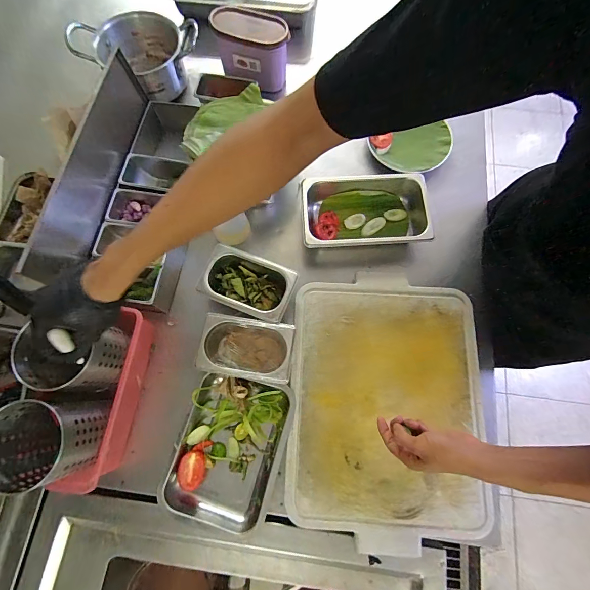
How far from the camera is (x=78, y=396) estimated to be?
1.735ft

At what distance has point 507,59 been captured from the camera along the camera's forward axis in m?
0.286

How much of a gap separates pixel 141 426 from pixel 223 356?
0.645 ft

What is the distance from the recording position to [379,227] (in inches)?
28.26

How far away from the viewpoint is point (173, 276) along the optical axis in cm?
66.7

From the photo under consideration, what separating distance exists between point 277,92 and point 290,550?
998mm

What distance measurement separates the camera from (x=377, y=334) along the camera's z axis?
0.618 meters

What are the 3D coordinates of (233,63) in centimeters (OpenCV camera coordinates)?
(-15.0, -55.9, 78.3)

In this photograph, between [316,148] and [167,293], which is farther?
[167,293]

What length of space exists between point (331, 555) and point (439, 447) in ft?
0.952

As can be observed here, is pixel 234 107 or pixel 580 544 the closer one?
pixel 234 107

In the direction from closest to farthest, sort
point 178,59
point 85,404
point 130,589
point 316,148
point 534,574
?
point 316,148 → point 85,404 → point 130,589 → point 178,59 → point 534,574

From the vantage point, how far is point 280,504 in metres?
0.570

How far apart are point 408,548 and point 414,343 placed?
0.333 m

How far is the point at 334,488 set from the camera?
0.544 m

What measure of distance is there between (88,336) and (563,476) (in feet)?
2.173

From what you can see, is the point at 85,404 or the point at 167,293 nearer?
the point at 85,404

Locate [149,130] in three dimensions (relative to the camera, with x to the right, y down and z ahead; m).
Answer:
(-0.346, -0.389, 0.768)

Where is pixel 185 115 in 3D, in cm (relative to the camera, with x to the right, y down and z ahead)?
(-26.7, -43.8, 79.1)

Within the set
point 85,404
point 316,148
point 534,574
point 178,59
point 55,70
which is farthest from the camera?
point 534,574

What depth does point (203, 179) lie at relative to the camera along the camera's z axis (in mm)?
347

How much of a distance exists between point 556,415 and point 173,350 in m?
1.580

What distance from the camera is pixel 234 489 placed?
1.893ft
